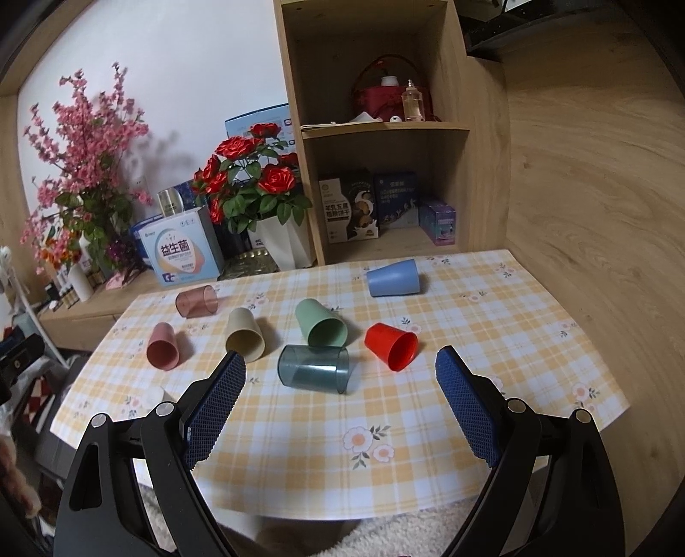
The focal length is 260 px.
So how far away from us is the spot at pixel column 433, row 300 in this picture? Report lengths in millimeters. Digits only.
528

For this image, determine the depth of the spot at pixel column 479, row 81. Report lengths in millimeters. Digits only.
437

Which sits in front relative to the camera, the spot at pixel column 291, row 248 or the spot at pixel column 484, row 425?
spot at pixel column 484, row 425

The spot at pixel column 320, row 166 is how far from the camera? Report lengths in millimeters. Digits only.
882

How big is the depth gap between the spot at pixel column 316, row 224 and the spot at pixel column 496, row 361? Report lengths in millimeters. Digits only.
284

